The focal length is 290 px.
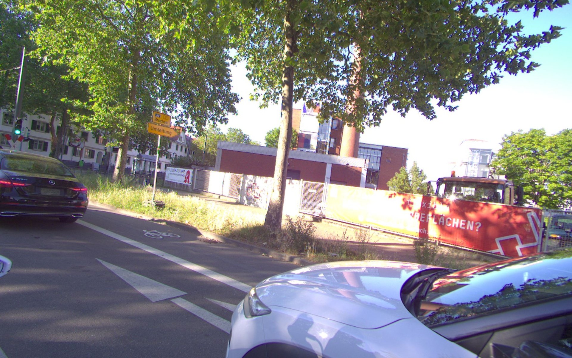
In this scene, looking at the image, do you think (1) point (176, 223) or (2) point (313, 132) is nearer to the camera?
(1) point (176, 223)

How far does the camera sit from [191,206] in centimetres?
1198

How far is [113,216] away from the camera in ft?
29.3

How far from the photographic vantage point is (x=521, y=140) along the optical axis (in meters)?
24.5

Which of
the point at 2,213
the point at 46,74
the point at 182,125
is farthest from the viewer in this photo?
the point at 46,74

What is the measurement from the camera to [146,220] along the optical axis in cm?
918

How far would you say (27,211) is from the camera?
215 inches

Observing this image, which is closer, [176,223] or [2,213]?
[2,213]

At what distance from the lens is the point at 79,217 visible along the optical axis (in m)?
6.27

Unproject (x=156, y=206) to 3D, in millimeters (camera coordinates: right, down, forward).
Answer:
(-4698, 665, 10532)

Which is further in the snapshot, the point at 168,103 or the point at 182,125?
the point at 182,125

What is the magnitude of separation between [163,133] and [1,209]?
20.1 feet

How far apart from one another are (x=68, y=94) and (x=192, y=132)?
845 inches

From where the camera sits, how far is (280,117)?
25.8 feet

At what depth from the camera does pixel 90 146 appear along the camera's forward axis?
56.2m

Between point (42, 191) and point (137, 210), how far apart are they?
4.43 meters

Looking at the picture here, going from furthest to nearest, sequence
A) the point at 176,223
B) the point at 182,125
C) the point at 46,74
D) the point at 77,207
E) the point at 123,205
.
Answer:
the point at 46,74 → the point at 182,125 → the point at 123,205 → the point at 176,223 → the point at 77,207

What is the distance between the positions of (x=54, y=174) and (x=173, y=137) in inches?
204

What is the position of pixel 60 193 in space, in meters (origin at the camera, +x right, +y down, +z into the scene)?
(-4.56, 0.13, 5.91)

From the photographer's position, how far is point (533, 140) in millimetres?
24181

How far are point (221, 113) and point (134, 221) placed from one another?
436 inches

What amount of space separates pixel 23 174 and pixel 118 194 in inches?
267

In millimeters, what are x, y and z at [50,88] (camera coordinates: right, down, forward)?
(-21769, -8702, 27070)
